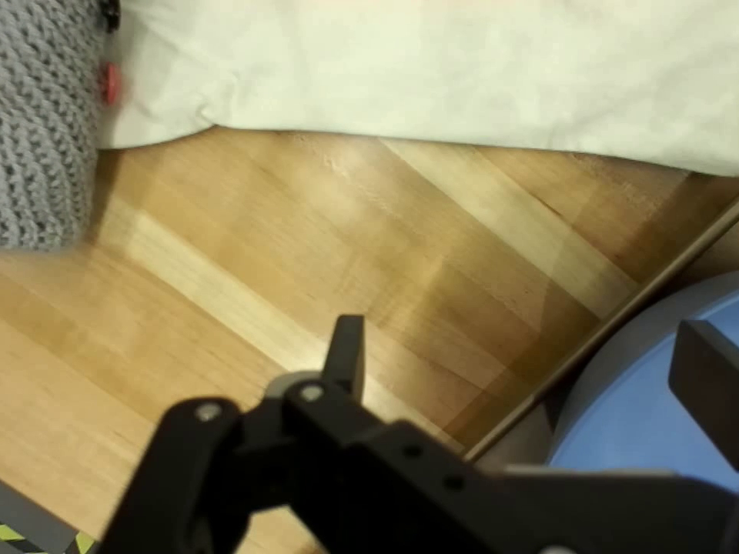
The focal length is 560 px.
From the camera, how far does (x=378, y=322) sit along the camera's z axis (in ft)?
1.038

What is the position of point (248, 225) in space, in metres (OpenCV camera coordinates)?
(-0.064, -0.027, 0.308)

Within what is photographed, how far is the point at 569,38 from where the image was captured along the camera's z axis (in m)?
0.254

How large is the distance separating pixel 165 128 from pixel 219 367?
0.134 metres

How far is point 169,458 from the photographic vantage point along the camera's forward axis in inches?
3.76

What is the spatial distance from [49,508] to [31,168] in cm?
22.3

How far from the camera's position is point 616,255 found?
0.288 metres

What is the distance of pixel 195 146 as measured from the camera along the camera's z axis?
300 millimetres

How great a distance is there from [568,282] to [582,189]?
0.163 ft

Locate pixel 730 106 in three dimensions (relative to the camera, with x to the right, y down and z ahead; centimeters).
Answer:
(16.3, -7.7, 24.2)

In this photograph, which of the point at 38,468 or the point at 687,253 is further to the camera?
the point at 38,468

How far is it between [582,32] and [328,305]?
0.188m

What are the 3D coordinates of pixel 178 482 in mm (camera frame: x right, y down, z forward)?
(-29, 32, 90)

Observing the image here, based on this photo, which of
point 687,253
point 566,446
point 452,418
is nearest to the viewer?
point 566,446

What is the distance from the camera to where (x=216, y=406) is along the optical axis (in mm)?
108

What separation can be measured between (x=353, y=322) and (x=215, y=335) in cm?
20.1

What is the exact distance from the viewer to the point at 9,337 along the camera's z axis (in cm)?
34.4

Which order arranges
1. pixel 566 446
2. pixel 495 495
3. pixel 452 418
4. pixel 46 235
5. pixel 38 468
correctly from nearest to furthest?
1. pixel 495 495
2. pixel 566 446
3. pixel 46 235
4. pixel 452 418
5. pixel 38 468

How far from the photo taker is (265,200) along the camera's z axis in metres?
0.304

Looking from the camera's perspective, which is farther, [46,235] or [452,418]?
[452,418]

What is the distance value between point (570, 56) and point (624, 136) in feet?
0.149

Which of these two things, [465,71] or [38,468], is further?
[38,468]

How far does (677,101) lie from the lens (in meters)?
0.247
